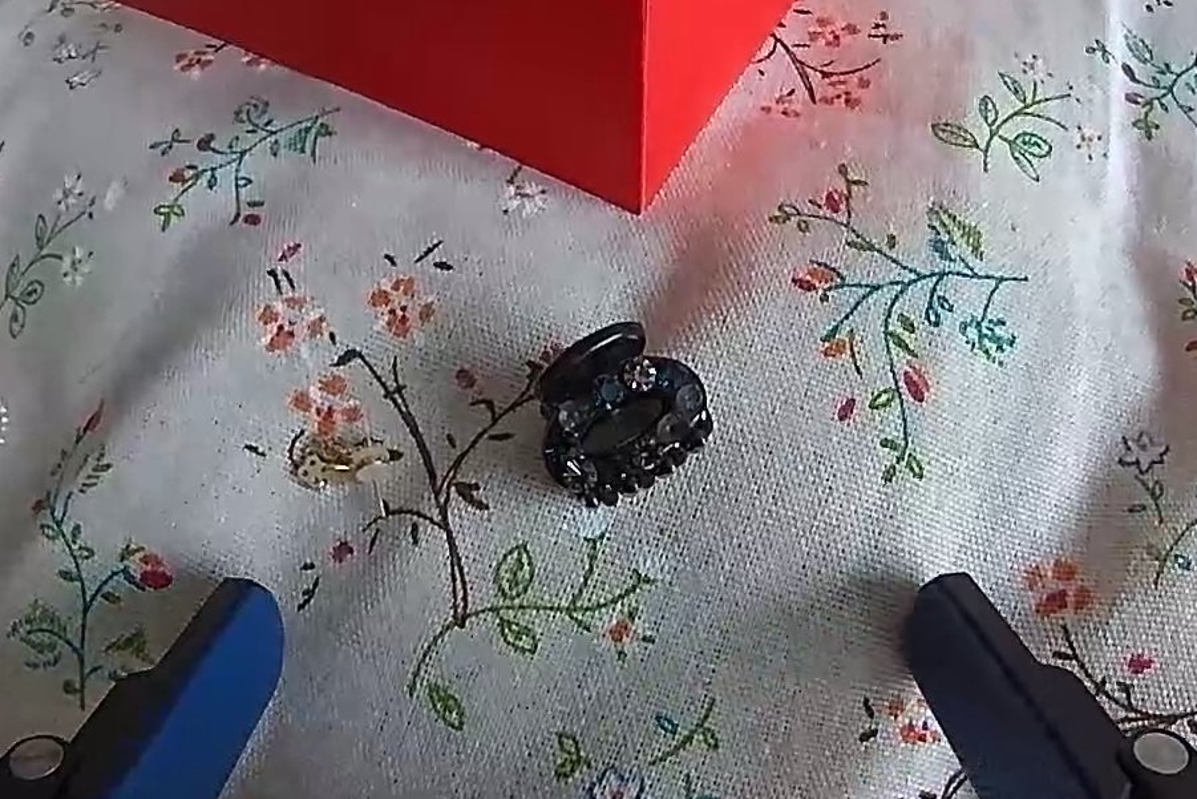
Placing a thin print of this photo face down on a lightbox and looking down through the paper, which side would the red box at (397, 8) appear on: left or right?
right

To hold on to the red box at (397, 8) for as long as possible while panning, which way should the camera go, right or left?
left

